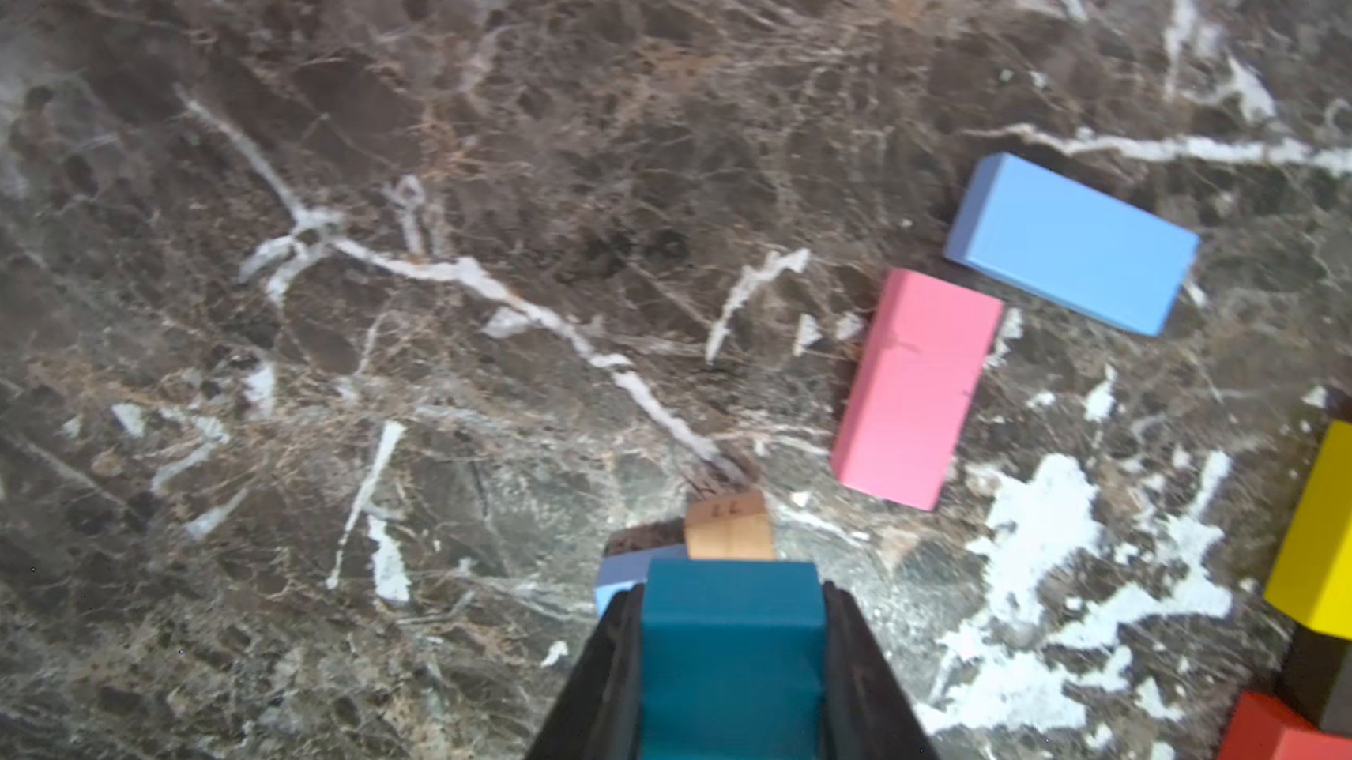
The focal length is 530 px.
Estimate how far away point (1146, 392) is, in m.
0.166
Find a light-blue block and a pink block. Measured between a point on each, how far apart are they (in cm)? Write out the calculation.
Light-blue block: at (1041, 232), depth ≈ 14.4 cm
Pink block: at (935, 321), depth ≈ 14.6 cm
Difference in the image plane ≈ 3.6 cm
Depth difference = 14.6 - 14.4 = 0.2 cm
Distance = √(difference in the image plane² + depth difference²) = √(3.6² + 0.2²) = 3.6 cm
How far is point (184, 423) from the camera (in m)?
0.157
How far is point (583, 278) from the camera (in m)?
0.156
